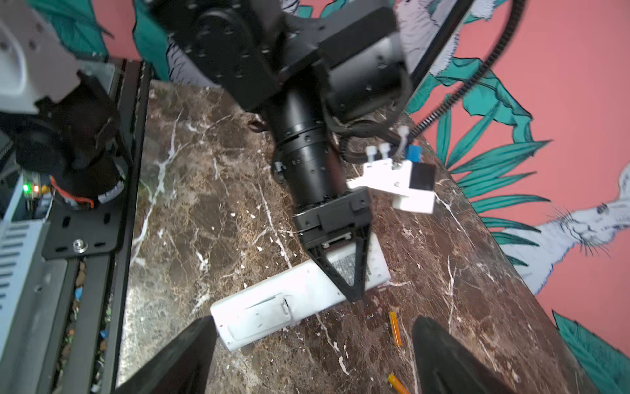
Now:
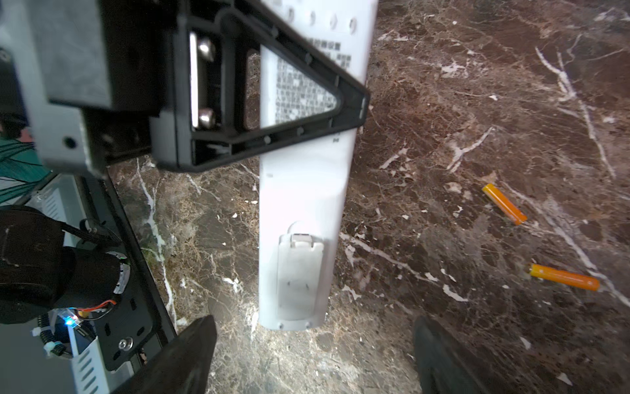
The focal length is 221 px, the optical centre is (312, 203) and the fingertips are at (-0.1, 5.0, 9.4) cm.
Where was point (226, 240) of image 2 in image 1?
[216, 226]
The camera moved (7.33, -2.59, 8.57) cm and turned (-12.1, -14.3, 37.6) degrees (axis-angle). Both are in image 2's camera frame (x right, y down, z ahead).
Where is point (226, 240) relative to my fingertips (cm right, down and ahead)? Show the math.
In image 1: (216, 226)
Lens distortion: small
Without the rotation = (216, 226) rotated by (12.1, 14.3, -37.6) degrees = (291, 215)
Parallax in x = 291 - 226 = 65 px
Pixels from centre = 291 - 312 = -21 px
Depth = (focal length * move right - pixels from centre * move ahead) / parallax = (221 * 7.33 - (-21) * 8.57) / 65 = (1619.93 - (-179.97)) / 65 = 1799.9 / 65 = 27.7 cm
Right of the camera ≈ -10.8 cm
Down from the camera ≈ 4.3 cm
From the fingertips = (right, down, depth) - fingertips = (-10.8, 4.3, 27.7) - (-0.1, 5.0, 9.4) = (-10.7, -0.7, 18.3) cm
Between the fingers? no
